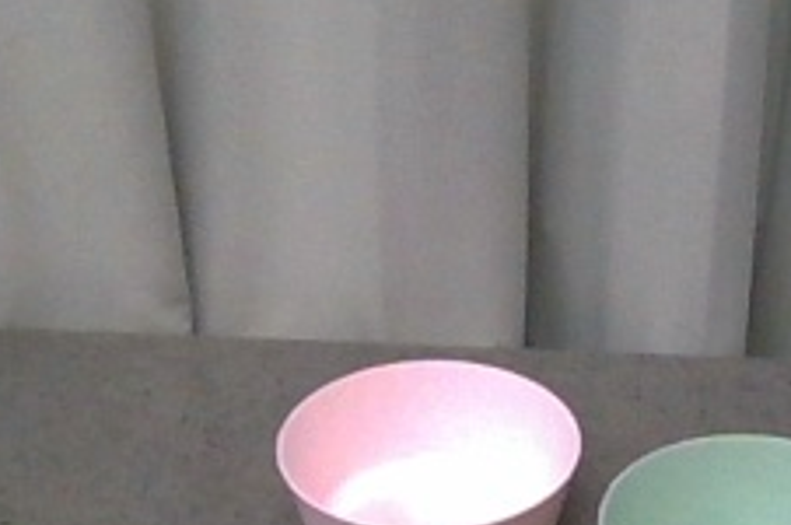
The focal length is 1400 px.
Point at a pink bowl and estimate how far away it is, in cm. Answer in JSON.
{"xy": [428, 467], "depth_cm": 60.7}
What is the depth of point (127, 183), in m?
0.676
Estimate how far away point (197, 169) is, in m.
0.690
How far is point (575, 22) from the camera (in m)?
0.648
